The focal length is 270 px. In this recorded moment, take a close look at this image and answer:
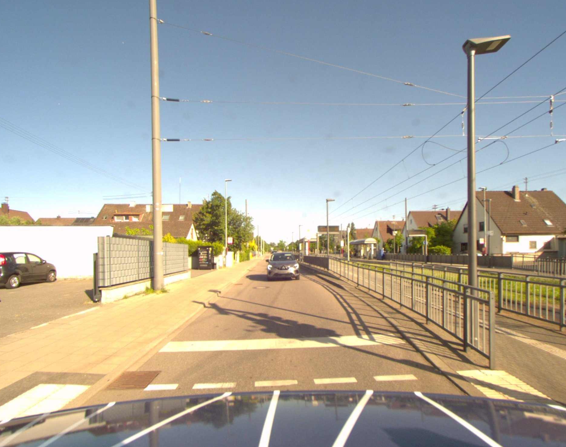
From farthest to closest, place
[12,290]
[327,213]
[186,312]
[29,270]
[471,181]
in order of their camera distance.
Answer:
[327,213] → [29,270] → [12,290] → [186,312] → [471,181]

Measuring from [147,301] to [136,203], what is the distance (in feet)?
158

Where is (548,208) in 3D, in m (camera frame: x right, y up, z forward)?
(35.92, 1.87, 38.60)

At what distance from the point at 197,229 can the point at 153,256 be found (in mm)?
29524

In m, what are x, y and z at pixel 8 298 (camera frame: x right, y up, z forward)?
(-9.69, -2.63, 9.22)

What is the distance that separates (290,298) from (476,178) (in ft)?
22.9

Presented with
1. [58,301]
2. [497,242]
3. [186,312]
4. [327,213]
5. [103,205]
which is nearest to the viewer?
[186,312]

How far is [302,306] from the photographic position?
8171 mm

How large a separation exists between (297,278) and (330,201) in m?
5.79

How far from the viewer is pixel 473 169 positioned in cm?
419

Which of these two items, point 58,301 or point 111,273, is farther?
point 58,301

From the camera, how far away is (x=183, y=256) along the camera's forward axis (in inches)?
561

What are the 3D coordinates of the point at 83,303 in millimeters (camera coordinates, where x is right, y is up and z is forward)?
(-6242, -2505, 8206)

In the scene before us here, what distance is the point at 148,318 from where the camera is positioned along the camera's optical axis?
6616 mm

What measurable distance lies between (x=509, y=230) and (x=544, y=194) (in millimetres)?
11294

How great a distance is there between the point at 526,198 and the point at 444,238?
11334 mm

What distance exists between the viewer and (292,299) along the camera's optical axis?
928cm

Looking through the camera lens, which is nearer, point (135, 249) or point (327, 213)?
point (135, 249)

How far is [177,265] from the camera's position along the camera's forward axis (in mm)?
13371

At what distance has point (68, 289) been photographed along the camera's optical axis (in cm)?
1118

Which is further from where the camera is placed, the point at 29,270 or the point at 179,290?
the point at 29,270

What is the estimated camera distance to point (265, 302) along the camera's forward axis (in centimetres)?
901

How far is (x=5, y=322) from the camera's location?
6051mm
